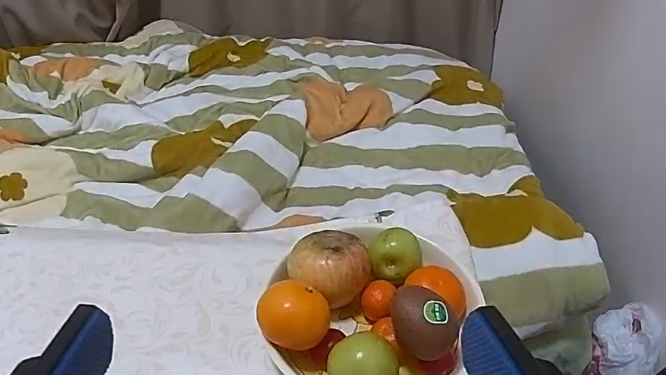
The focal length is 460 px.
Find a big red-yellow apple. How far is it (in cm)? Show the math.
Pixel: (329, 266)
Edges: (296, 243), (365, 286)
Apparent size = sqrt((365 - 296)^2 + (286 - 243)^2) = 81 px
Physical size ≈ 7.0 cm
Distance from the camera = focal length * physical size / apparent size = 460 * 7.0 / 81 = 39.8 cm
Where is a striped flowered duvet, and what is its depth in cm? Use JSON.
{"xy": [147, 140], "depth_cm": 91.8}
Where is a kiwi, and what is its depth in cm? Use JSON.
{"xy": [426, 322], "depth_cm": 32.0}
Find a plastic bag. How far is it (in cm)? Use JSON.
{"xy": [627, 343], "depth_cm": 61.5}
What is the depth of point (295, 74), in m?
1.14
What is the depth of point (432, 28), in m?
1.47
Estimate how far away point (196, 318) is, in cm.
41.4
